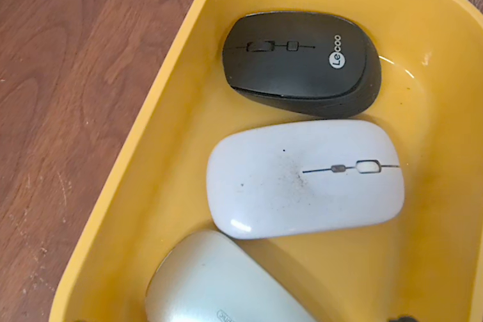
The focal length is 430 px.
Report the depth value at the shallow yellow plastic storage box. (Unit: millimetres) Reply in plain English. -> Depth: 235 mm.
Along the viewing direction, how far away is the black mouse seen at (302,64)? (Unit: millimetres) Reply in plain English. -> That's 250 mm.
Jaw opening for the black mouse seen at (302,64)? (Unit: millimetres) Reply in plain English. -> Probably around 58 mm.
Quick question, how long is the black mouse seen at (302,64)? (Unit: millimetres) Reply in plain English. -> I'd say 96 mm.
